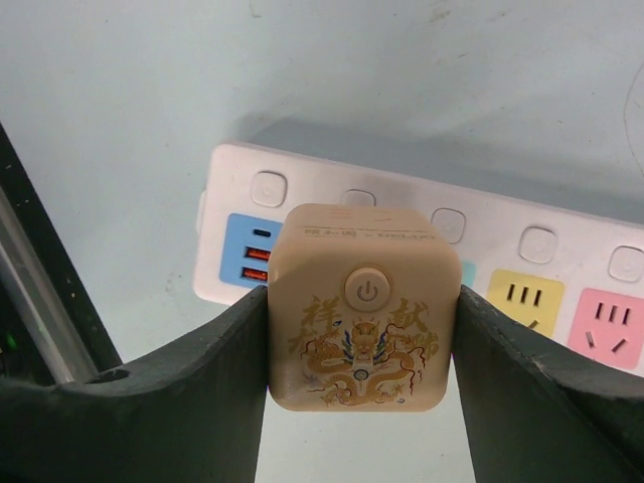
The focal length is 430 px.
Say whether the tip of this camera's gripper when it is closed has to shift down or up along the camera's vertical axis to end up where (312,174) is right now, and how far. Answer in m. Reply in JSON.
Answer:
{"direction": "up", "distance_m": 0.048}

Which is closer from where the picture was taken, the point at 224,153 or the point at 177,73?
the point at 224,153

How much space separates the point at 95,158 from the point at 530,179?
231mm

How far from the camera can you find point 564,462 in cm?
6.2

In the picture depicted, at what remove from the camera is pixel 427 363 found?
123 millimetres

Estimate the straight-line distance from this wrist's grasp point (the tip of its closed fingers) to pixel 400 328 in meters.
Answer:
0.029

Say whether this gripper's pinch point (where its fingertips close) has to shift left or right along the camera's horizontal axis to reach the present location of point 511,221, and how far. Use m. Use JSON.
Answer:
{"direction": "right", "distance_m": 0.071}

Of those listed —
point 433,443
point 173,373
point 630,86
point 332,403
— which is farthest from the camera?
point 433,443

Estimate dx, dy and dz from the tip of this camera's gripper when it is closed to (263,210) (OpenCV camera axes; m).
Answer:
(-0.041, -0.032, 0.054)

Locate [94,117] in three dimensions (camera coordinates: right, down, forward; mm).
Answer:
(-121, -66, 243)

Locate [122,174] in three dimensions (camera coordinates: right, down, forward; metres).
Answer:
(-0.107, -0.036, 0.244)

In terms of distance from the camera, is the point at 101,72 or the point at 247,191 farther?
the point at 101,72

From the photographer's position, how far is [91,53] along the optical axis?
0.783 ft

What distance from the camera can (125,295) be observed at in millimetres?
253

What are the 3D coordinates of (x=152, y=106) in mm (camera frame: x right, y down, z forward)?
(-89, -71, 237)

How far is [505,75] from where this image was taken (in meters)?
0.207

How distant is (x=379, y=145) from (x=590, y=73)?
0.110 m

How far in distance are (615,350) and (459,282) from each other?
12.1 centimetres

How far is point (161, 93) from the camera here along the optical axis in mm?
235

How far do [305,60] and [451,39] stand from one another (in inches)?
2.91

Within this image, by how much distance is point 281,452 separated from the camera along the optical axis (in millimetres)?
250

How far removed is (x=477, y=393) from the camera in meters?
0.108

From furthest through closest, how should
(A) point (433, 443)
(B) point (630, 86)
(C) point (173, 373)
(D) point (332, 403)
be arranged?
(A) point (433, 443) > (B) point (630, 86) > (D) point (332, 403) > (C) point (173, 373)

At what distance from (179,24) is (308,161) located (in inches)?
4.17

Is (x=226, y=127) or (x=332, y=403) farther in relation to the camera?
(x=226, y=127)

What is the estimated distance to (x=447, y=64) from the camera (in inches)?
8.31

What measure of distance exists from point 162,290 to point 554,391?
0.223m
